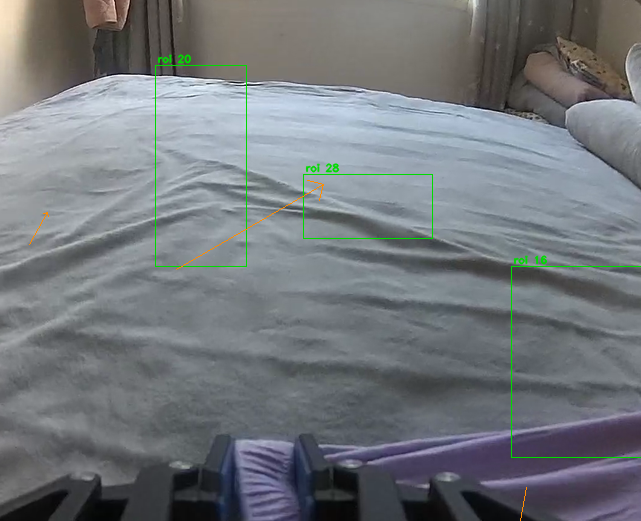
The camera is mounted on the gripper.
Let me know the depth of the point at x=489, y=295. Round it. 28cm
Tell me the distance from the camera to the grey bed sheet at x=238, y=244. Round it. 30cm
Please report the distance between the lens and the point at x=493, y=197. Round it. 47cm
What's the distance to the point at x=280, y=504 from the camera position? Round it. 12cm
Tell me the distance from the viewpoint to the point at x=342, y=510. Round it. 9cm
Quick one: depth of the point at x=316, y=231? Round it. 33cm
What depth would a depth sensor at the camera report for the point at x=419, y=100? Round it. 119cm
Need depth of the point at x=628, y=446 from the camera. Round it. 16cm
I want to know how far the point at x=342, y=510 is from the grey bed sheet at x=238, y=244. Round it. 23cm
